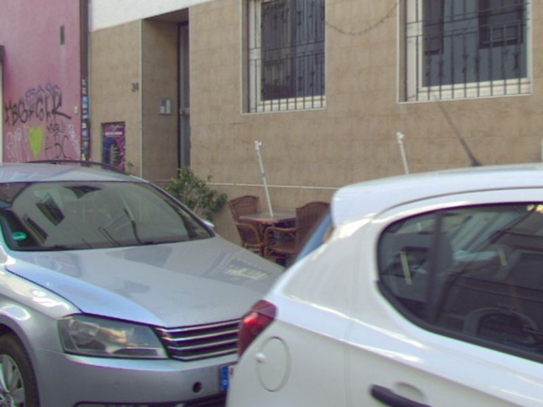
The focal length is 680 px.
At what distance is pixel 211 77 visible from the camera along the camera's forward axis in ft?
28.9

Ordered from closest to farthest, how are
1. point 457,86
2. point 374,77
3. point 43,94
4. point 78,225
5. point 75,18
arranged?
point 78,225, point 457,86, point 374,77, point 75,18, point 43,94

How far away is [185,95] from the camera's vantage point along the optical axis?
1033cm

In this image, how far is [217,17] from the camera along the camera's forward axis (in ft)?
28.3

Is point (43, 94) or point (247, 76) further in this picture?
point (43, 94)

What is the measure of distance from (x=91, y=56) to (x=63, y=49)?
822 mm

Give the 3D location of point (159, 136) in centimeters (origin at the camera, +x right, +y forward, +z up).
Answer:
(-163, 1024, 98)

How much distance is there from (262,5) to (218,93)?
4.00 ft

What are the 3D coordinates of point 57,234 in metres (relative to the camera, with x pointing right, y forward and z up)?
(-1.85, 6.19, -0.26)

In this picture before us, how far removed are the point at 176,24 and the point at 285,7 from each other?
9.81 feet

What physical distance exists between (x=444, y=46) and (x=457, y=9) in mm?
440

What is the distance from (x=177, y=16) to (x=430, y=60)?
15.3ft

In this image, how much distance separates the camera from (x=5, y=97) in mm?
13273

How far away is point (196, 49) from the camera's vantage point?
354 inches

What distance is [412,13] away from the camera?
660 centimetres

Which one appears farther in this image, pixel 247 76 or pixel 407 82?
pixel 247 76

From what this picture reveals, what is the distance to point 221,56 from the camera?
8.62 m

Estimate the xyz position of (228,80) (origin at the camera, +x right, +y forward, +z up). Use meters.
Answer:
(-0.53, 8.59, 1.51)

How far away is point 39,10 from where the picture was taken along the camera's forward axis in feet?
39.9

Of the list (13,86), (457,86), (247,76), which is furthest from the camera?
(13,86)

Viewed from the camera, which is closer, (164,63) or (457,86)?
(457,86)

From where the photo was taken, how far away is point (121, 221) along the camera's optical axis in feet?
18.2

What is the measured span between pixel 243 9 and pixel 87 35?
3666 millimetres
